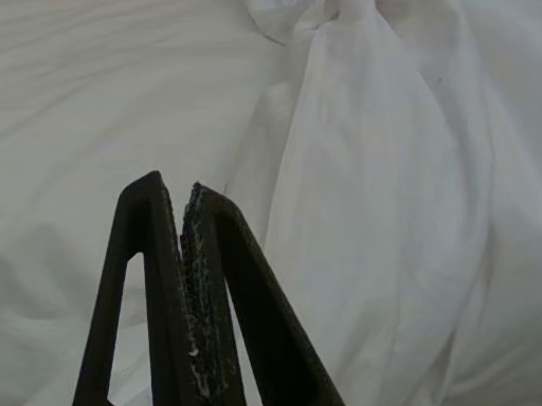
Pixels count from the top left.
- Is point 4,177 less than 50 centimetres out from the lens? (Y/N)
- Y
